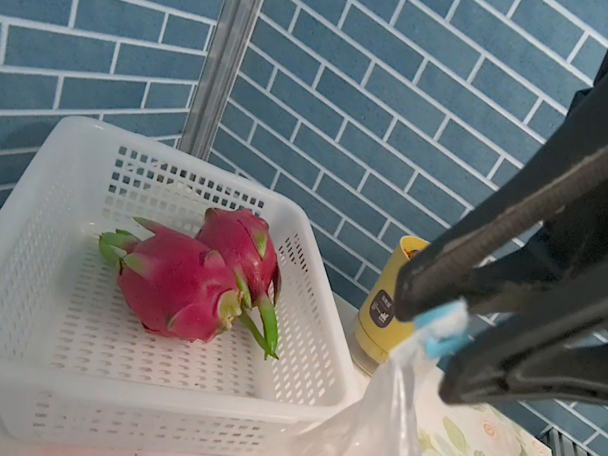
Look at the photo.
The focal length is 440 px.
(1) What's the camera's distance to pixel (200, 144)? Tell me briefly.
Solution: Pixel (200, 144) appears at a camera distance of 0.76m.
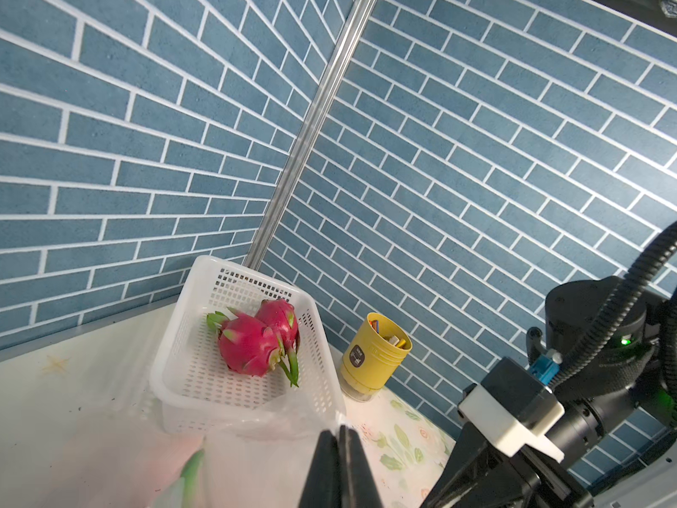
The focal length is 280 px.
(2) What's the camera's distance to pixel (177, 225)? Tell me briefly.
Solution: Pixel (177, 225) appears at a camera distance of 0.52m.
